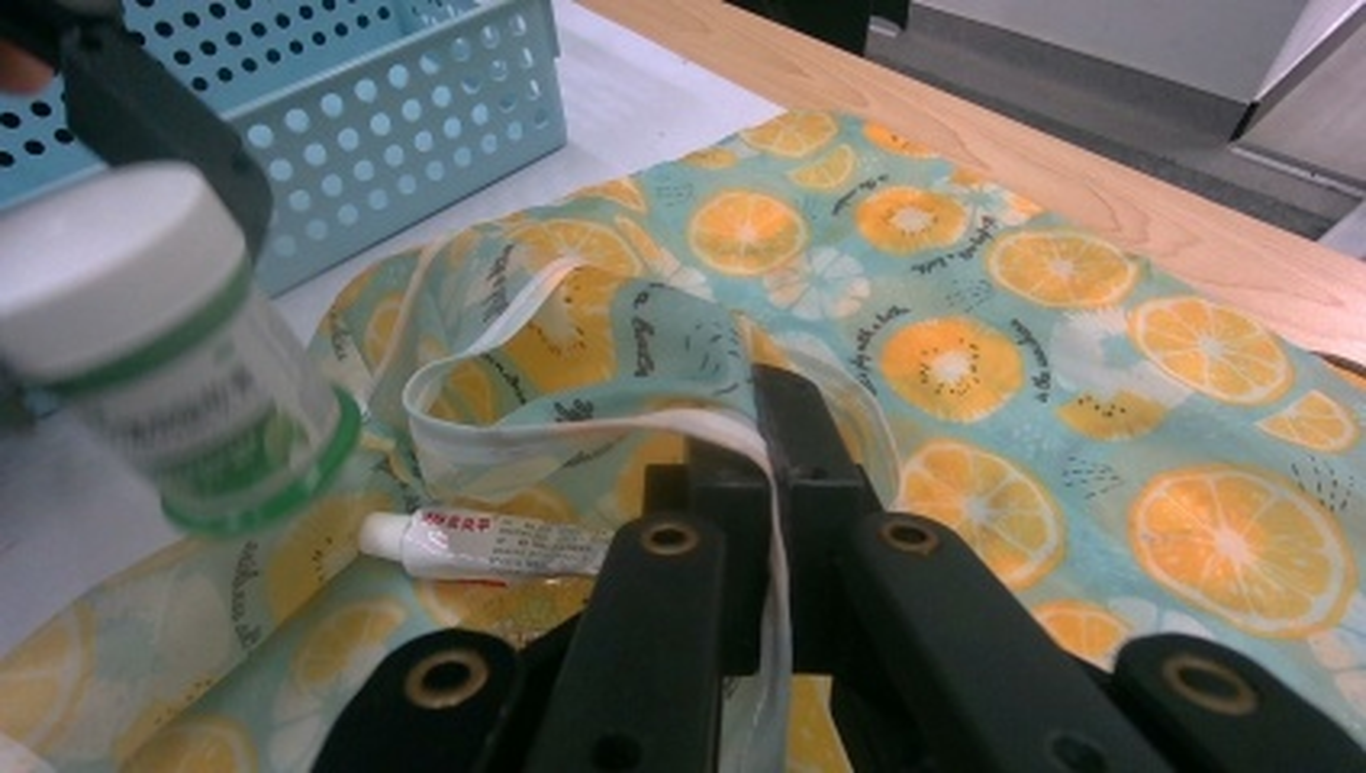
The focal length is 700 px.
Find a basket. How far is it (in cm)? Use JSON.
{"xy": [384, 101], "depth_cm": 29.0}
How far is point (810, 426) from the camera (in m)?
0.096
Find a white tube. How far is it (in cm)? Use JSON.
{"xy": [462, 542], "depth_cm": 20.7}
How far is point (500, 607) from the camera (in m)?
0.202
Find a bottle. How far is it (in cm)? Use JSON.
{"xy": [143, 330], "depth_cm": 10.4}
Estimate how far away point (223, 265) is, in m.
0.113
